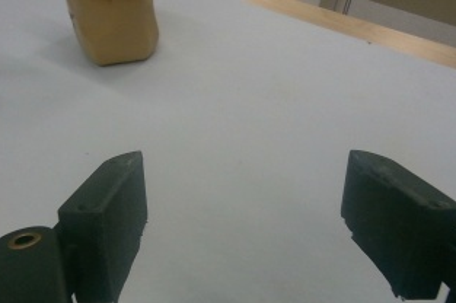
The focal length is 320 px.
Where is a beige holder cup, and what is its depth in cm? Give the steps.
Location: (114, 24)
Opposite edges: (76, 32), (158, 32)
Size in the image = 158 - 76 = 82 px
Physical size: about 6.6 cm
Distance from the camera = focal length * physical size / size in the image = 320 * 6.6 / 82 = 25.8 cm
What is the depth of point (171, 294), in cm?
15.8
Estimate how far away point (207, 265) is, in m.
0.169
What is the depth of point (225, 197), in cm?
19.8
